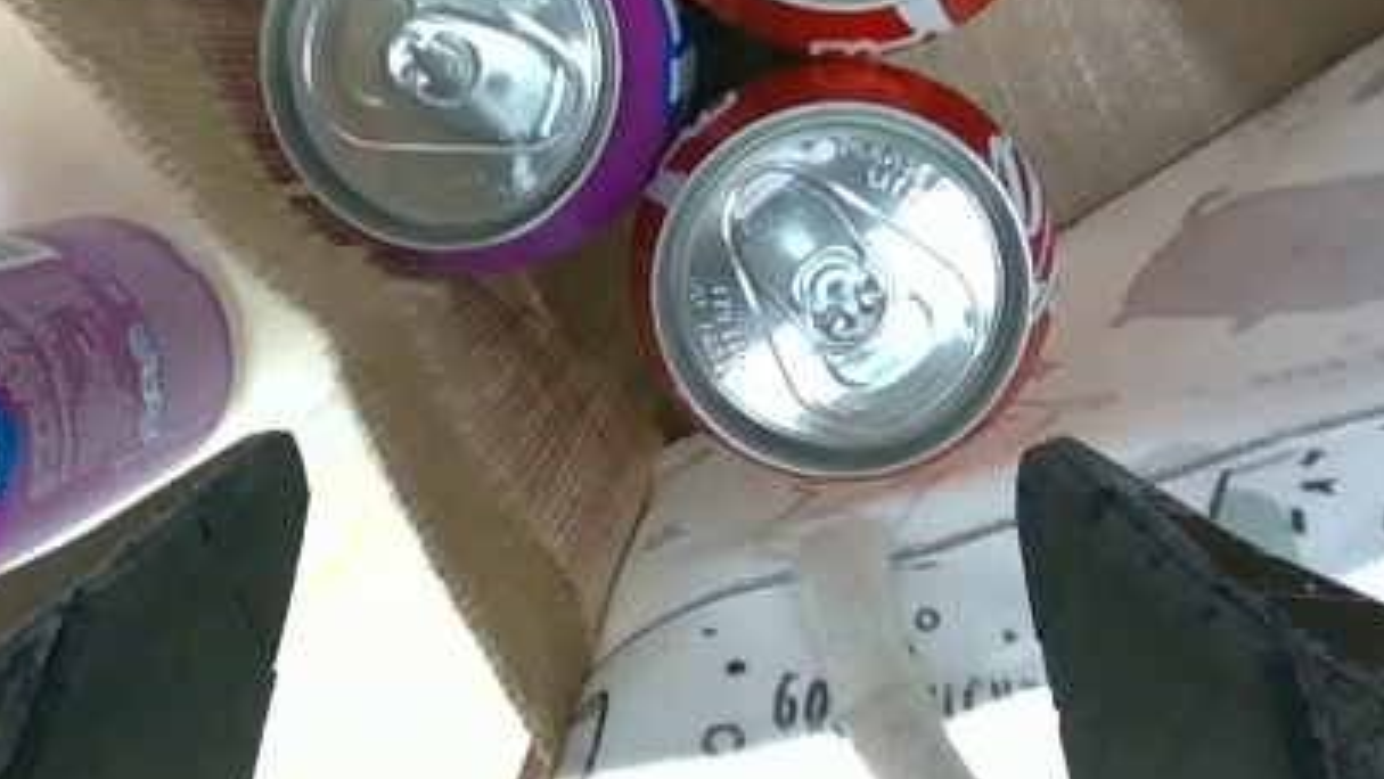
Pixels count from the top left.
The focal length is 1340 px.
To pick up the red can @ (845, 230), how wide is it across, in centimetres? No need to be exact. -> about 6 centimetres
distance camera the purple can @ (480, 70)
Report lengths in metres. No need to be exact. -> about 0.19 metres
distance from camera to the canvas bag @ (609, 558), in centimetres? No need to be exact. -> about 22 centimetres
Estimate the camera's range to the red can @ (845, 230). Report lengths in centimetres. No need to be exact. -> about 19 centimetres
